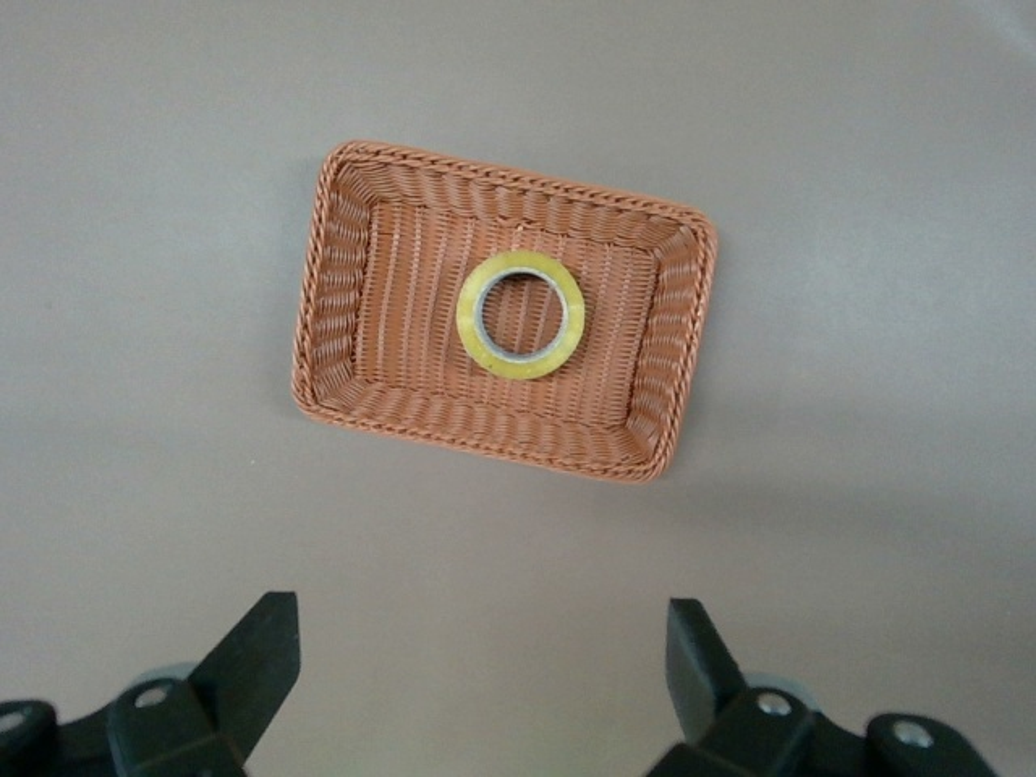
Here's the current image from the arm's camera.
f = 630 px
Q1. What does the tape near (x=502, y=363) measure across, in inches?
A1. 4.3 in

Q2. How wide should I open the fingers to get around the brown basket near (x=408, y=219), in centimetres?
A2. 24.3 cm

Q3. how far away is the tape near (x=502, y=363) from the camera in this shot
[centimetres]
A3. 55.5 cm

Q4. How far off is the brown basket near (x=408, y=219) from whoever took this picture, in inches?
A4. 23.1 in

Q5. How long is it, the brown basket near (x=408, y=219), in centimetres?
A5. 34.2 cm

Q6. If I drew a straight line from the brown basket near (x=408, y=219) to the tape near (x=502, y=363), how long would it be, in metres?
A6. 0.166 m

